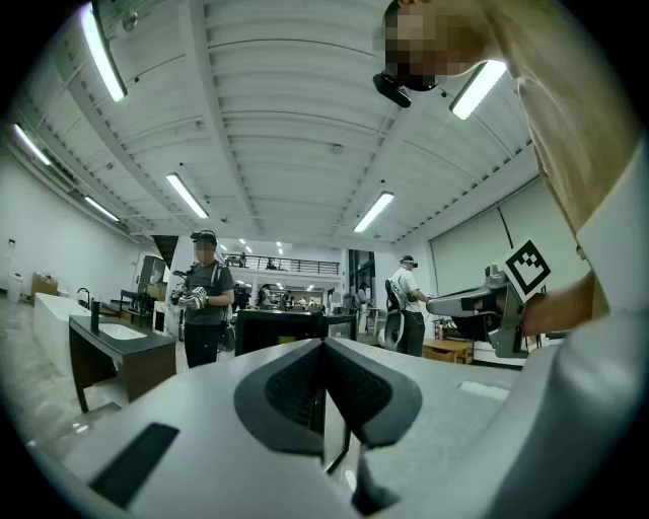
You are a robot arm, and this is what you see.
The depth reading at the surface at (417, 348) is 5.1 ft.
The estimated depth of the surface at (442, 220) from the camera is 8.9 ft.
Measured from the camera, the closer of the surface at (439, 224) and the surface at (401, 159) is the surface at (401, 159).
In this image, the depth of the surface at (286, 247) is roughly 15.0 ft.
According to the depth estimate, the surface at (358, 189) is 7.7 ft from the camera.
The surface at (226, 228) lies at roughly 12.1 ft from the camera.
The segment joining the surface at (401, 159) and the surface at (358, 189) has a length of 2.6 ft.
